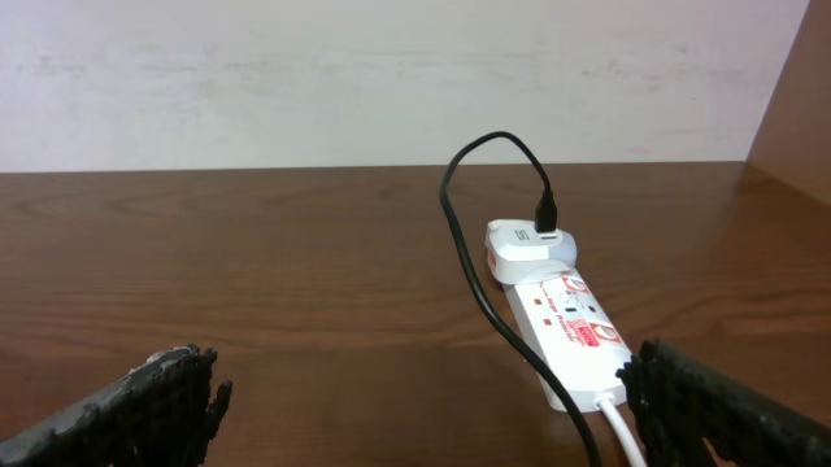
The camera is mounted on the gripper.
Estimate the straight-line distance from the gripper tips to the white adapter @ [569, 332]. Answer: ~23.4 centimetres
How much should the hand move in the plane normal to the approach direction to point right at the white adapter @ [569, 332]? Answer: 11.0 centimetres right, 11.8 centimetres down
